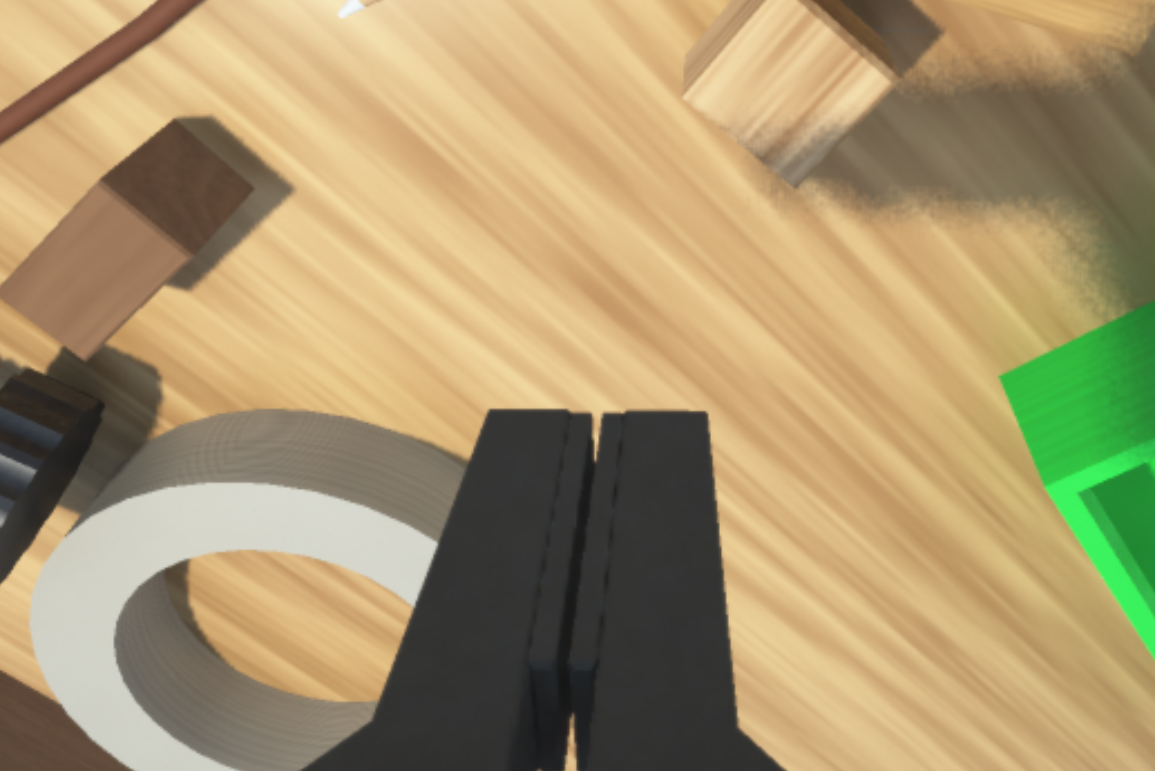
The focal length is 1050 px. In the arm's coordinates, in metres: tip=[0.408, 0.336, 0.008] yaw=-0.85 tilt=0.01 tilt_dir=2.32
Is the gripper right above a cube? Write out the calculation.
Cube: pixel (787, 70)
Where the gripper would land: (645, 144)
Gap right in the image ~ 0.023 m
Gap up in the image ~ 0.023 m
Image right, in the arm's axes = (cos(yaw), sin(yaw)) = (cos(-0.85), sin(-0.85)) = (0.660, -0.751)
Image up, in the arm's axes = (-sin(yaw), cos(yaw)) = (0.751, 0.660)
Move = gap right * image right + gap up * image up = 0.023 * (0.660, -0.751) + 0.023 * (0.751, 0.660) = (0.032, -0.002) m
Goal = tip + move = (0.408, 0.336) + (0.032, -0.002) = (0.440, 0.334) m
Distance to move = sqrt(0.032**2 + (-0.002)**2) = 0.032 m
Lined up (within 0.02 m)? 0.032 >= 0.02, so no
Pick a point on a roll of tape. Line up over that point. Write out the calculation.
Roll of tape: pixel (226, 503)
Where the gripper would land: (645, 144)
Gap right in the image ~ -0.082 m
Gap up in the image ~ -0.066 m
Image right, in the arm's axes = (cos(yaw), sin(yaw)) = (cos(-0.85), sin(-0.85)) = (0.660, -0.751)
Image up, in the arm's axes = (-sin(yaw), cos(yaw)) = (0.751, 0.660)
Move = gap right * image right + gap up * image up = -0.082 * (0.660, -0.751) + (-0.066) * (0.751, 0.660) = (-0.104, 0.018) m
Goal = tip + move = (0.408, 0.336) + (-0.104, 0.018) = (0.304, 0.354) m
Distance to move = sqrt((-0.104)**2 + 0.018**2) = 0.106 m
Lined up to begin with (within 0.02 m)? 0.106 >= 0.02, so no
